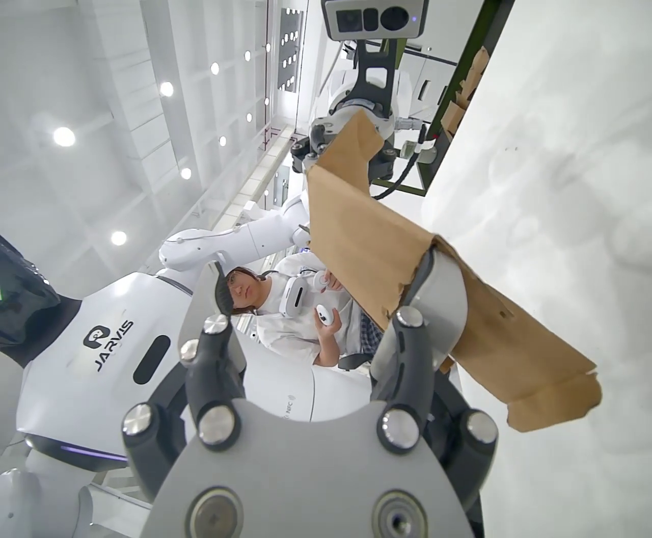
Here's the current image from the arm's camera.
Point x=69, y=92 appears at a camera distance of 2.650 metres.
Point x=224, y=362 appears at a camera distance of 0.077 metres.
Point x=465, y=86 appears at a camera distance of 0.706 metres.
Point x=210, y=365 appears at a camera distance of 0.073 metres.
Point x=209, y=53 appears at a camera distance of 4.119 metres.
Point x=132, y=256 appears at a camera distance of 4.011 metres.
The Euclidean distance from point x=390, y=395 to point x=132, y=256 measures 5.060 metres.
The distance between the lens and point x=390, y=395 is 0.067 metres.
